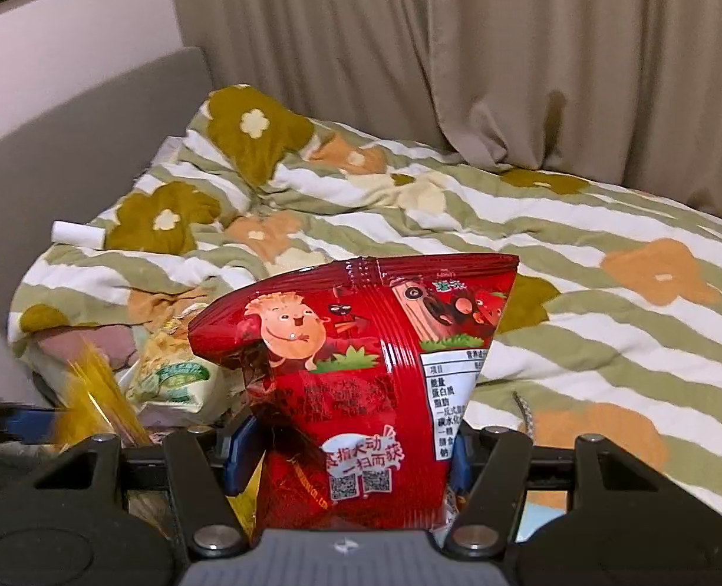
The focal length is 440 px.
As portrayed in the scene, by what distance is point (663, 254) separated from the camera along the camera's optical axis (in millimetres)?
790

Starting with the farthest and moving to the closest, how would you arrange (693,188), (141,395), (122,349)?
(693,188), (122,349), (141,395)

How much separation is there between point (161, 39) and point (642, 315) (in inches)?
64.74

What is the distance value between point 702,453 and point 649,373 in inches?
6.81

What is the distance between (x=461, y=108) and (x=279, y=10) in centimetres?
67.5

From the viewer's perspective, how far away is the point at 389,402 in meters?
0.109

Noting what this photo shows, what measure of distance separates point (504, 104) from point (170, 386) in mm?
1157

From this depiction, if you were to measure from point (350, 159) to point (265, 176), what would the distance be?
22.8 cm

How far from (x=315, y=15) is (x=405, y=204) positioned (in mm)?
728

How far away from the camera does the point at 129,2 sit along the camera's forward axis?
1.072 meters

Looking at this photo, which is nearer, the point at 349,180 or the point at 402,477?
the point at 402,477

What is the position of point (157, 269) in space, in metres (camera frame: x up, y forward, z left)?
(0.050, 0.811, 0.406)

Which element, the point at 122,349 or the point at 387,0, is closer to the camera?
the point at 122,349

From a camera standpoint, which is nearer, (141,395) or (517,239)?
(141,395)

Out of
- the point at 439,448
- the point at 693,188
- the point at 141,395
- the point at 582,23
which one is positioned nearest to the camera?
the point at 439,448

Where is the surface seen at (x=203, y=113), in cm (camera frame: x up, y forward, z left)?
(49.4, 106.9, 42.4)

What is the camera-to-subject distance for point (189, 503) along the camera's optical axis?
0.063 metres

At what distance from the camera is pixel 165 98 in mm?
1234

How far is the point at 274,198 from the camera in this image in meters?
1.084

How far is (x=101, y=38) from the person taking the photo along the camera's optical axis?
40.46 inches

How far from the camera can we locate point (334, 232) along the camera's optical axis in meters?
0.972

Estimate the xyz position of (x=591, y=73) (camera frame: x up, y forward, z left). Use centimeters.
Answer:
(58.3, 93.4, -61.0)

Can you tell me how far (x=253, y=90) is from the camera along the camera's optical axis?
1.081m
